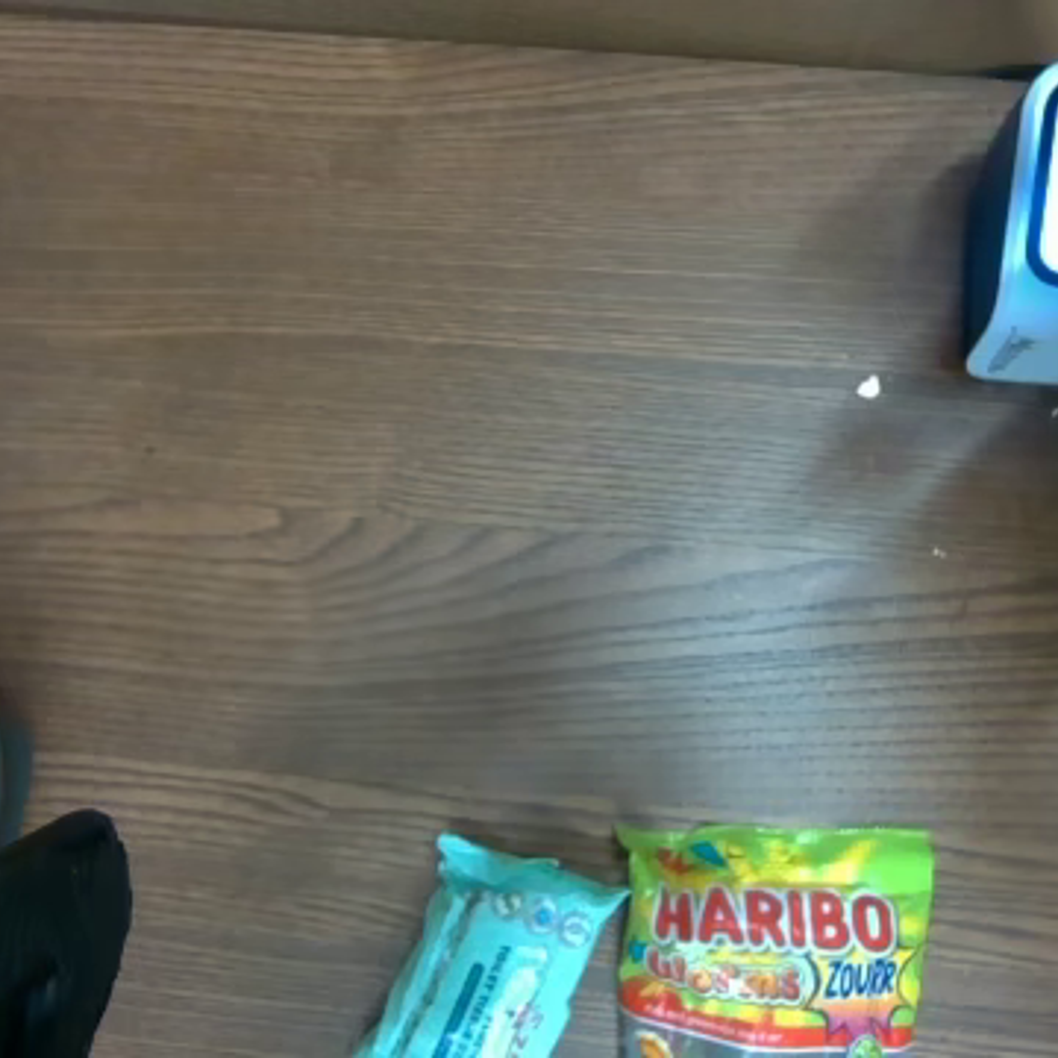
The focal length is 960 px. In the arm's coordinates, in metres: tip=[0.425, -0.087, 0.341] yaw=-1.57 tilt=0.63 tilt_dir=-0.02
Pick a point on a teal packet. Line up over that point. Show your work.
Teal packet: pixel (477, 1003)
Where the gripper would land: (602, 739)
Offset right in the image ≈ -0.050 m
Offset up in the image ≈ -0.105 m
Image right, in the arm's axes = (cos(yaw), sin(yaw)) = (cos(-1.57), sin(-1.57)) = (0.001, -1.000)
Image up, in the arm's axes = (-sin(yaw), cos(yaw)) = (1.000, 0.001)
Move = offset right × image right + offset up × image up = -0.050 × (0.001, -1.000) + (-0.105) × (1.000, 0.001) = (-0.105, 0.050) m
New position = tip + move = (0.425, -0.087) + (-0.105, 0.050) = (0.320, -0.037) m
Length of the move = √((-0.105)² + 0.050²) = 0.116 m
Lined up before moving (within 0.02 m)? 0.116 ≥ 0.02, so no
